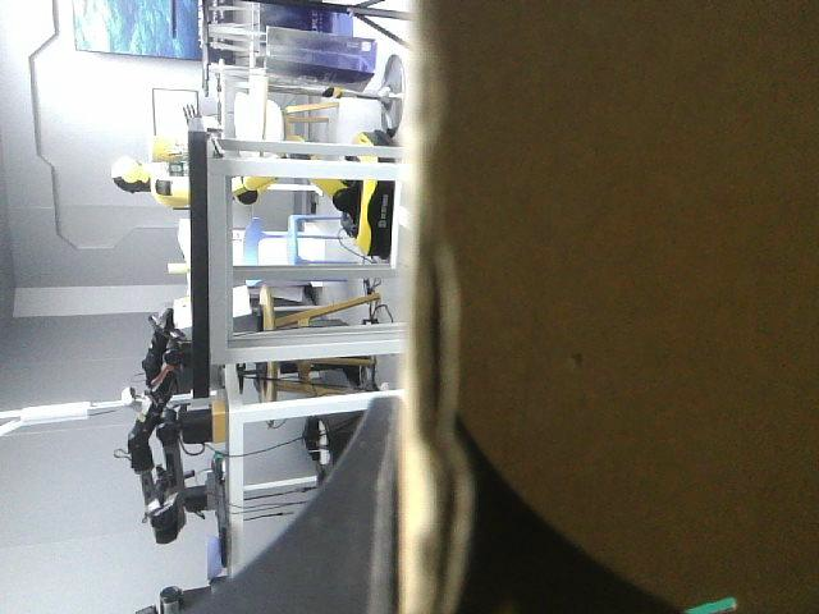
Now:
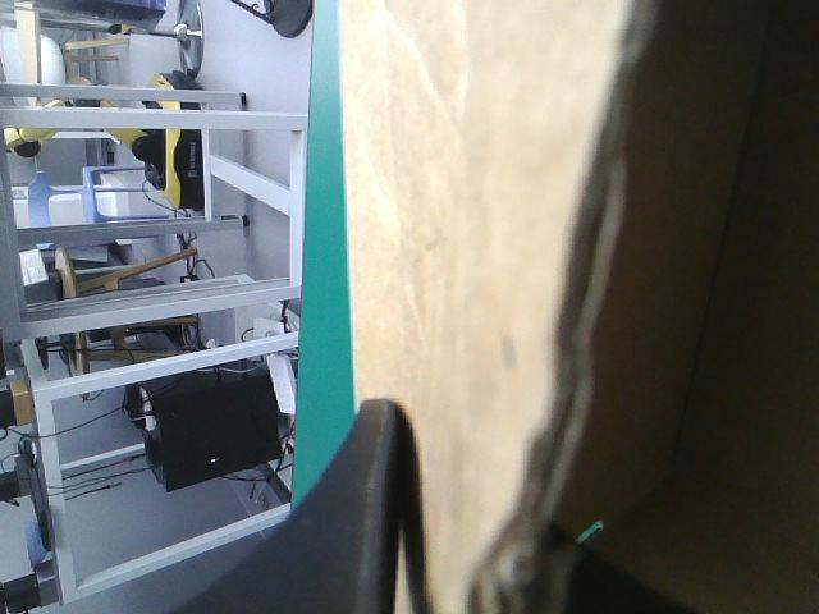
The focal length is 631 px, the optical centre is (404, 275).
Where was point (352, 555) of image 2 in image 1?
on the gripper
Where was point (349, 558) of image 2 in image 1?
on the gripper
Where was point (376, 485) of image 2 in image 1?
on the gripper
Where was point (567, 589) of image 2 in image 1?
on the gripper
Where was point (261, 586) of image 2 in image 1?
on the gripper
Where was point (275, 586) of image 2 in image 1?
on the gripper
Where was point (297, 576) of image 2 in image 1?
on the gripper
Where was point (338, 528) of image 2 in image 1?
on the gripper
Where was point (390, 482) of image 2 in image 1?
on the gripper
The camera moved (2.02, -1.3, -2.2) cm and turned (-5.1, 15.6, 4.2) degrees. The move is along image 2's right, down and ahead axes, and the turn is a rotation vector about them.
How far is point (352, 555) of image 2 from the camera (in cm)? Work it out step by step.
Match in image 1: it moves with the camera, so can't triangulate
Depth by eye ≈ 6.9 cm
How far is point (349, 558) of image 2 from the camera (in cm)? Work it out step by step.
Match in image 1: it moves with the camera, so can't triangulate
Depth by eye ≈ 6.8 cm
